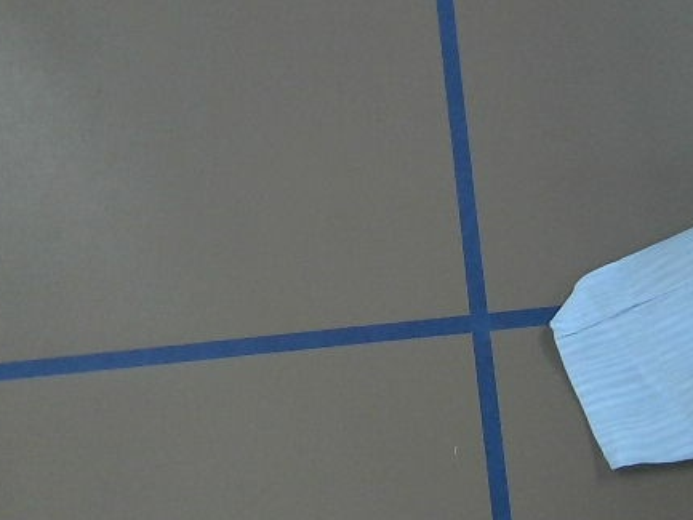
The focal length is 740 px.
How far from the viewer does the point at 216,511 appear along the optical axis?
0.404m

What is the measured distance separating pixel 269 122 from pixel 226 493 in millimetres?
215

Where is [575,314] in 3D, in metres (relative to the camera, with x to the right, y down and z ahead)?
(0.125, 0.030, 0.401)

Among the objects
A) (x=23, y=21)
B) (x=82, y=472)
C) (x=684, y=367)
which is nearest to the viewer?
(x=684, y=367)

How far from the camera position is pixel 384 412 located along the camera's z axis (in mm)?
406

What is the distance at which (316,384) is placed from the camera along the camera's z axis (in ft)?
1.355

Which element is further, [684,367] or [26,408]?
[26,408]

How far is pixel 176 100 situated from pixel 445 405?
241 millimetres

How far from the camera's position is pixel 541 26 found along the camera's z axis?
0.445 metres

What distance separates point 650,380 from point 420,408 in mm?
126

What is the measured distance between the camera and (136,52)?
468 millimetres

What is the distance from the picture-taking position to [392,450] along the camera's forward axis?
0.401 m

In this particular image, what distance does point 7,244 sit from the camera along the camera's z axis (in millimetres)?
450

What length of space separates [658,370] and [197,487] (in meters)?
0.260

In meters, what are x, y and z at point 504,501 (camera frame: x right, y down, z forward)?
(0.085, 0.130, 0.389)

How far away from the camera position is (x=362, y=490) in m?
0.398

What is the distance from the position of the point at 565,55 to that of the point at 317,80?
147 millimetres

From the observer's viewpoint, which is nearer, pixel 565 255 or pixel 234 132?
pixel 565 255

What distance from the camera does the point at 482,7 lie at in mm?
451

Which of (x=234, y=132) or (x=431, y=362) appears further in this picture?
(x=234, y=132)

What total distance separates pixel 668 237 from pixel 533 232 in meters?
0.075

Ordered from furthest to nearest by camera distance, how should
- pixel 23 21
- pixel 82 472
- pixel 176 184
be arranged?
pixel 23 21 > pixel 176 184 > pixel 82 472

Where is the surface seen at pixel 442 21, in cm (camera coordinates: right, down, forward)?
(5.8, -14.2, 45.2)
